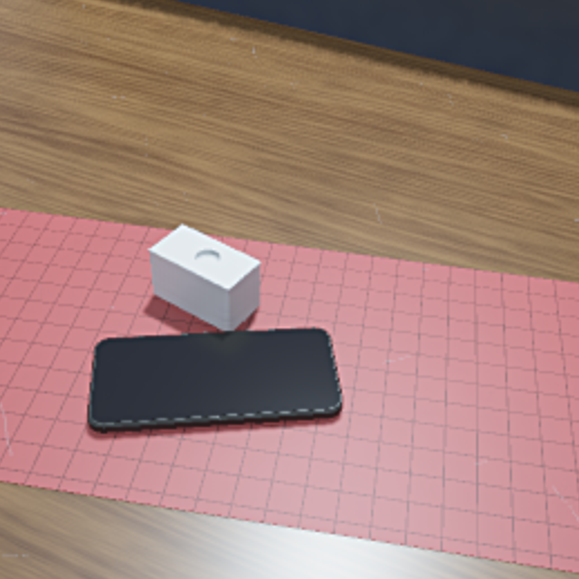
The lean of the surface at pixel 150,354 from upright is 90 deg.
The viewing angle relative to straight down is 48 deg.
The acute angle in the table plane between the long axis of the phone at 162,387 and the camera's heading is 82 deg.
